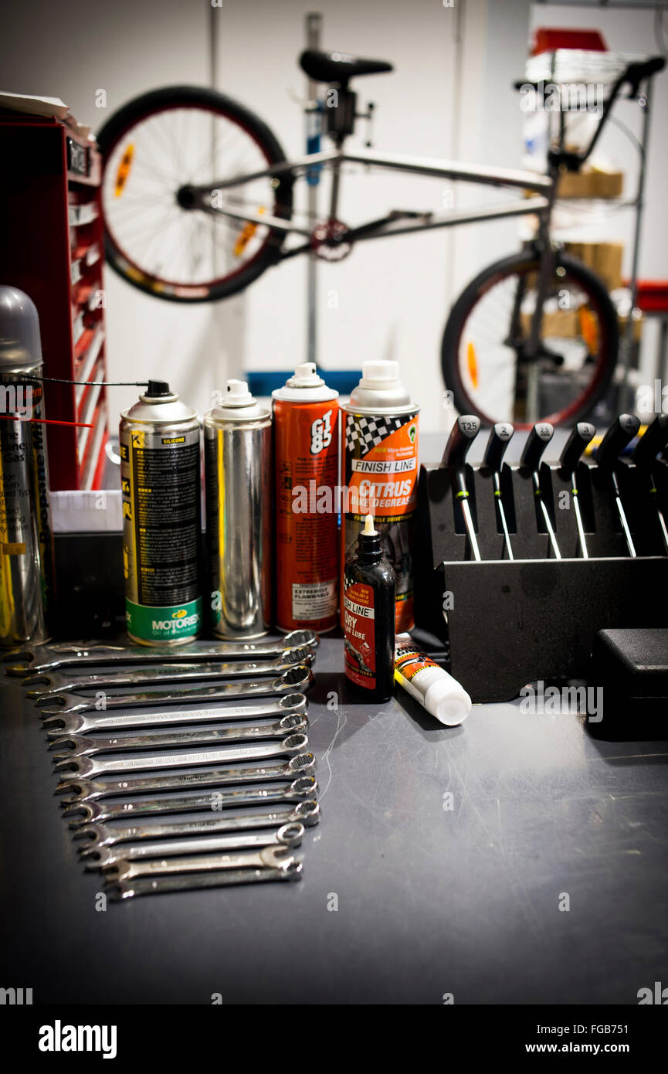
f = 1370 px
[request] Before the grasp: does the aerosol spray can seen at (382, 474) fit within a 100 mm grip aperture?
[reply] yes
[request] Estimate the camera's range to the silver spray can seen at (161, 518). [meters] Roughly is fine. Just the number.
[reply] 1.10
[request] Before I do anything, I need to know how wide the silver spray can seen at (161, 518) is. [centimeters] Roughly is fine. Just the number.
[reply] 6
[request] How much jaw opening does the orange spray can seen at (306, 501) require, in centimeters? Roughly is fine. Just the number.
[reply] 5
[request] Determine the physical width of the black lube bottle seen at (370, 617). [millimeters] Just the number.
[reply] 38
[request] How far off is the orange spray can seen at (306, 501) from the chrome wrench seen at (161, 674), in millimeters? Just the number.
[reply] 187
